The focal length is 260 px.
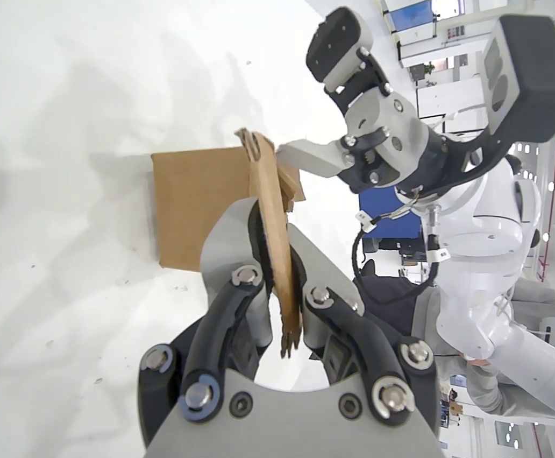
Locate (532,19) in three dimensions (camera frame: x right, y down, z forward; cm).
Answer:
(13.6, -11.2, 11.4)

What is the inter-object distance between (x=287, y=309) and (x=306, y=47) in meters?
0.485

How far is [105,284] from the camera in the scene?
0.172 meters

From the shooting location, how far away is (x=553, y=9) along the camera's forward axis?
340.4cm

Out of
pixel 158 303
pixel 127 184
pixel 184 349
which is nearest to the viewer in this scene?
pixel 184 349

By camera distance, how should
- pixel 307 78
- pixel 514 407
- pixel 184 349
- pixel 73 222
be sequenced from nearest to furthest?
pixel 184 349 → pixel 73 222 → pixel 307 78 → pixel 514 407

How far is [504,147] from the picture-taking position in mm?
148

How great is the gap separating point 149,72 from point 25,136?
9.9cm

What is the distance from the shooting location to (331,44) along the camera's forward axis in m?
0.201

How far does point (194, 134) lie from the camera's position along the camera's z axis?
23.4 cm

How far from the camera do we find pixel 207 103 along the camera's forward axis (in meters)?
0.246

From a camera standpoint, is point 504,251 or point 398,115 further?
point 504,251

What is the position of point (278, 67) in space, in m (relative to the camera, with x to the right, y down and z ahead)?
(0.002, -0.229, 0.357)

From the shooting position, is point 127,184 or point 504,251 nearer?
point 127,184

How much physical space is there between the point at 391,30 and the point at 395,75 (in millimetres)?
1026

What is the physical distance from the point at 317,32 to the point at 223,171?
0.151 metres

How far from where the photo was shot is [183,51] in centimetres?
22.0

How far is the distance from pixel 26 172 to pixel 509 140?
261 mm

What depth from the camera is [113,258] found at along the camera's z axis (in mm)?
176

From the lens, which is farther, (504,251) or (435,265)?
(504,251)

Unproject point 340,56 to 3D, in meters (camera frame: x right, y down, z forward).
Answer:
(0.051, -0.140, 0.200)

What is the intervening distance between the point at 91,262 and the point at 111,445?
0.413ft

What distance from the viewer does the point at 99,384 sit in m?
0.167
